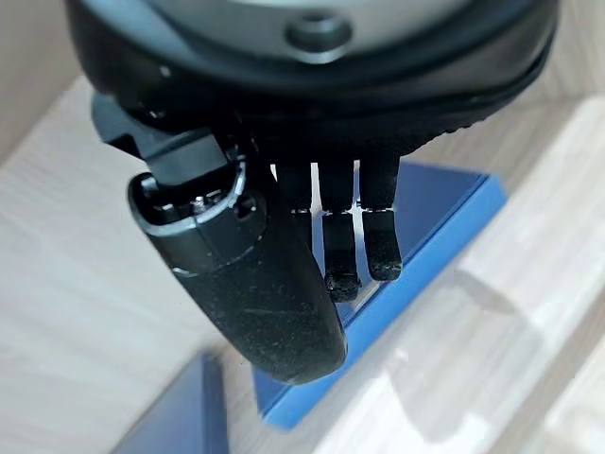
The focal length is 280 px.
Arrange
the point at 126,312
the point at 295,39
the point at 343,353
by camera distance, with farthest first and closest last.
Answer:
the point at 126,312
the point at 343,353
the point at 295,39

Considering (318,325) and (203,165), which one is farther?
(318,325)

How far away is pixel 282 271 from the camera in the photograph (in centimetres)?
6.8

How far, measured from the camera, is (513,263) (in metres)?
0.239

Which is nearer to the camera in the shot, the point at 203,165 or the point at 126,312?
the point at 203,165

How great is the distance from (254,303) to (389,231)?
93 mm

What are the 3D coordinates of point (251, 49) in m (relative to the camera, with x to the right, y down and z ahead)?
(-0.008, -0.030, 0.046)

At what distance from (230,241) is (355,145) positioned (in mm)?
43

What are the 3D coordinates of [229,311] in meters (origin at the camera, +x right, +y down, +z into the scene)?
(-0.018, 0.018, 0.070)

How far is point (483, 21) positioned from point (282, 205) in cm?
4.8

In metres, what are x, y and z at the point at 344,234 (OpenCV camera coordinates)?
(0.022, -0.001, 0.148)

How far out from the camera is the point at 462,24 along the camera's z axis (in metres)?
0.045

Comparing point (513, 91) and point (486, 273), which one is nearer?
point (513, 91)

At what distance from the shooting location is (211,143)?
0.182 feet

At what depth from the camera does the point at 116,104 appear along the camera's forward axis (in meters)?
0.054

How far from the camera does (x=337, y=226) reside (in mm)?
149

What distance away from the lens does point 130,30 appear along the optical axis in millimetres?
41

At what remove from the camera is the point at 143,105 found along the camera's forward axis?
5.2cm

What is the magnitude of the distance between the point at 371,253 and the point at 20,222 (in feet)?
1.321

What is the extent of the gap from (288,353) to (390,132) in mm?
65

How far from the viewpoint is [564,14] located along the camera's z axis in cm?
22.4

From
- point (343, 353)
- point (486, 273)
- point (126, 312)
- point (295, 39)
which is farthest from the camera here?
point (126, 312)
